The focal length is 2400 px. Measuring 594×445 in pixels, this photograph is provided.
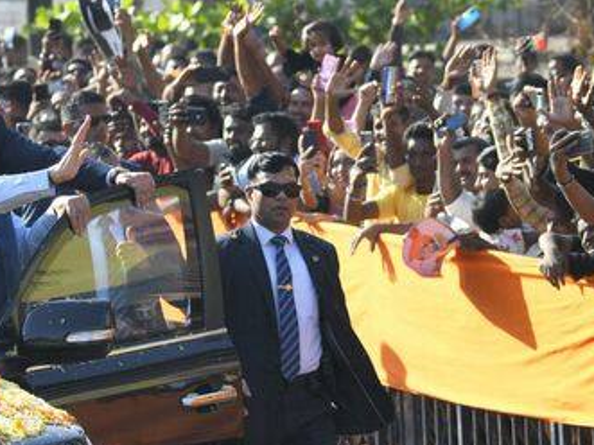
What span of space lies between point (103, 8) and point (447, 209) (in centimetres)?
622

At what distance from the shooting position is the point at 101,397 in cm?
781

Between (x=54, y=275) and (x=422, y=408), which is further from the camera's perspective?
(x=422, y=408)

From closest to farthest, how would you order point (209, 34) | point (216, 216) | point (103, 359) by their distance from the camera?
1. point (103, 359)
2. point (216, 216)
3. point (209, 34)

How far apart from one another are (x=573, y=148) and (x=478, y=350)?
3.39 ft

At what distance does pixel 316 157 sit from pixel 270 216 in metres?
5.08

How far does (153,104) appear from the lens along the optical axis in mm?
15918

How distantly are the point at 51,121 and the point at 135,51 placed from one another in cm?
389

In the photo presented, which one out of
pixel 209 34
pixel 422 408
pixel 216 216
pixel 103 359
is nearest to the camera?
pixel 103 359

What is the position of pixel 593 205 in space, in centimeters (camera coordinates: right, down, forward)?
(118, -7, 948)

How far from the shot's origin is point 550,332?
1018cm

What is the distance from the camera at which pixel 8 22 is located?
5376 centimetres

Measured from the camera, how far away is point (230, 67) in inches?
690

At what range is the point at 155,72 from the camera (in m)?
18.5

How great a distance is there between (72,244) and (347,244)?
4347 mm

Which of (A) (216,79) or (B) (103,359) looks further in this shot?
(A) (216,79)

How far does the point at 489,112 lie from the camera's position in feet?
35.8

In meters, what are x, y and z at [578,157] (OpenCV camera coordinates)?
(1.36, -0.32, 11.55)

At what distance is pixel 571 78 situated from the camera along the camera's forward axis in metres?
13.0

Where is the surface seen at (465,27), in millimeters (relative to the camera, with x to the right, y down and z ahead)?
(1157, -1338, 16417)

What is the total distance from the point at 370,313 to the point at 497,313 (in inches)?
59.2

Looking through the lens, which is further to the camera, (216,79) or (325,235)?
(216,79)

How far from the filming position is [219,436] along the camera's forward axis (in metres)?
8.06
